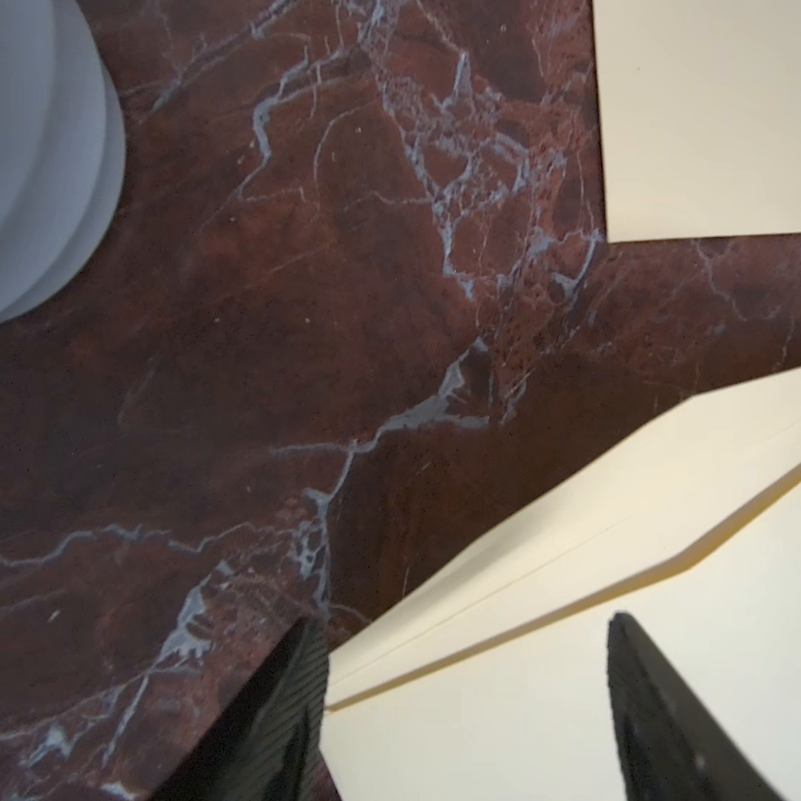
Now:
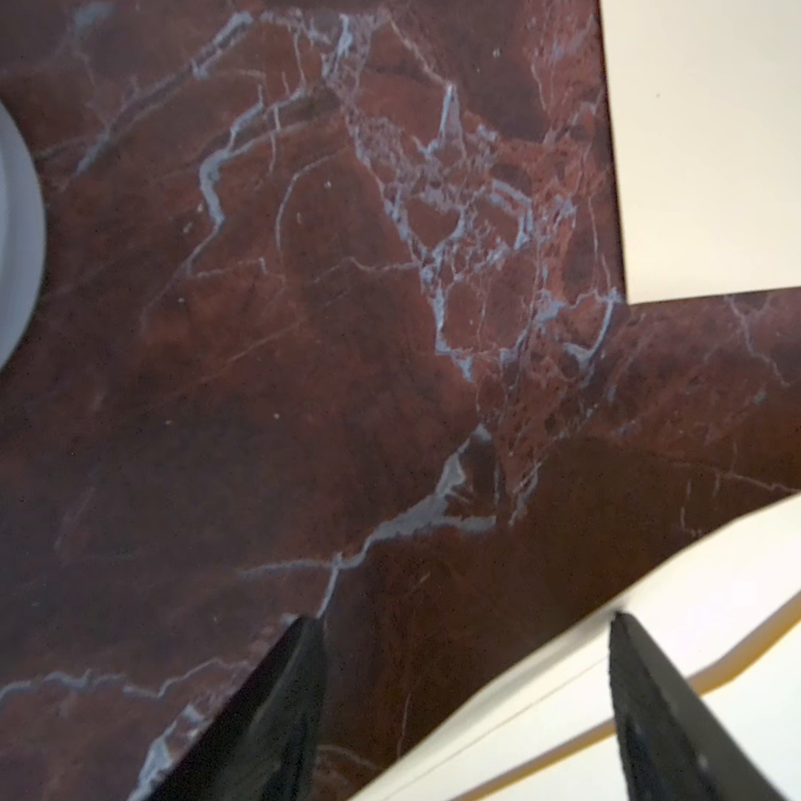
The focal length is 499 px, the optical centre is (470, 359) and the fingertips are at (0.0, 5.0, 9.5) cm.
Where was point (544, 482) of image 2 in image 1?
[531, 390]
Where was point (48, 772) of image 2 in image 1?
[101, 610]
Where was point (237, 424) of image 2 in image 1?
[274, 325]
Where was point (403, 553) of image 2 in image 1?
[409, 443]
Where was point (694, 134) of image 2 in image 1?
[669, 102]
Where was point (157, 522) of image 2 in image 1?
[204, 404]
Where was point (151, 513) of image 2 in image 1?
[199, 395]
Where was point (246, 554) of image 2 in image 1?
[277, 435]
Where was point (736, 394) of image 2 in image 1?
[699, 325]
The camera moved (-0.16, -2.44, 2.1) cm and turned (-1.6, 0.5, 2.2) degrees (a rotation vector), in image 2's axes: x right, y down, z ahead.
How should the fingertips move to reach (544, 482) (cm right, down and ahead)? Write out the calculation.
Match in image 1: (531, 390)
Lens distortion: small
With the camera's turn undone = (531, 390) rotated by (1.6, -0.5, -2.2) degrees = (527, 374)
Shift in y = 374 - 482 = -108 px
Pixels from centre = 374 - 359 = 15 px
Depth = (focal length * move down - pixels from centre * move ahead) / shift = (499 * (-2.44) - 15 * 2.1) / (-108) = (-1217.56 - 31.5) / (-108) = -1249.06 / (-108) = 11.6 cm
Right of the camera ~ 1.7 cm
Down from the camera ~ 2.7 cm
From the fingertips = (right, down, depth) - fingertips = (1.7, 2.7, 11.6) - (0.0, 5.0, 9.5) = (1.7, -2.3, 2.1) cm
If I closed now, would that point be between the fingertips? no
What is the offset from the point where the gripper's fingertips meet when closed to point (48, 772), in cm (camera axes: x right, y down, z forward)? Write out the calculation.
Match in image 1: (101, 610)
Lens distortion: small
With the camera's turn undone = (101, 610) rotated by (1.6, -0.5, -2.2) degrees = (109, 608)
Shift in y = 608 - 772 = -164 px
Pixels from centre = 608 - 359 = 249 px
Depth = (focal length * move down - pixels from centre * move ahead) / shift = (499 * (-2.44) - 249 * 2.1) / (-164) = (-1217.56 - 522.9) / (-164) = -1740.46 / (-164) = 10.6 cm
Right of the camera ~ -9.0 cm
Down from the camera ~ 8.3 cm
From the fingertips = (right, down, depth) - fingertips = (-9.0, 8.3, 10.6) - (0.0, 5.0, 9.5) = (-9.0, 3.3, 1.1) cm
If I closed now, would that point be between the fingertips? no
